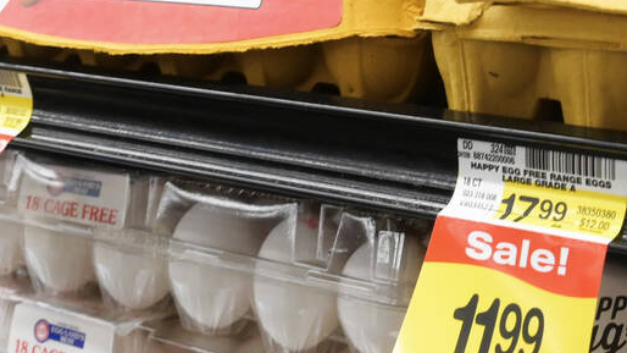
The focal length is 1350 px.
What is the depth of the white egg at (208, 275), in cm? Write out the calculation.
Edge pixels: (210, 203), (210, 333)
Actual size ≈ 5.3 cm
Apparent size = 333 − 203 = 130 px
Depth = focal length × actual size ÷ apparent size = 1350 × 5.3 ÷ 130 = 55.0 cm
